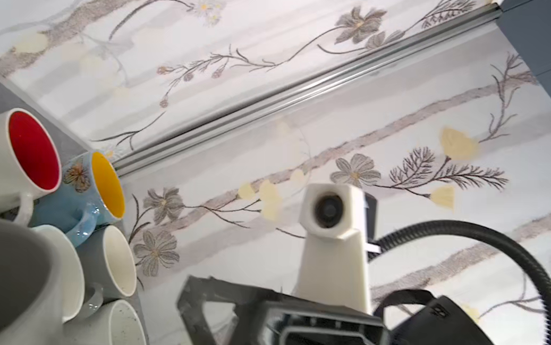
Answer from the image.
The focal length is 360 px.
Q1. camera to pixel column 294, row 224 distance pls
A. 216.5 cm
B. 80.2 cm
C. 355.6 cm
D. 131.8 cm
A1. B. 80.2 cm

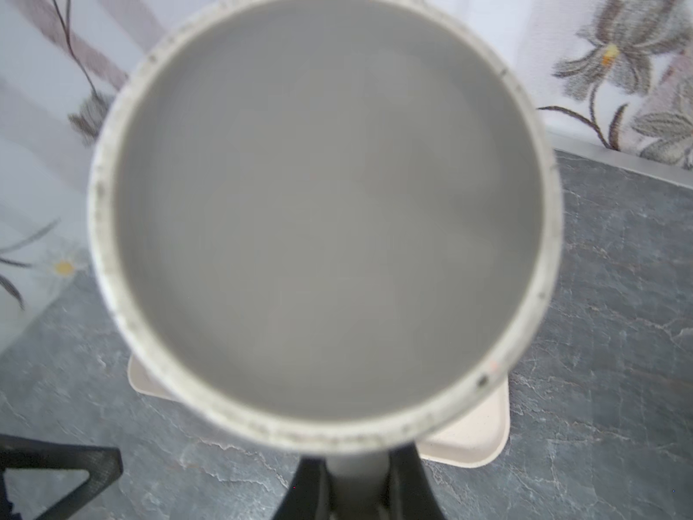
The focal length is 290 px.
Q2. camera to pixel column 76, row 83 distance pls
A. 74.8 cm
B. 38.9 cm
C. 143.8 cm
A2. B. 38.9 cm

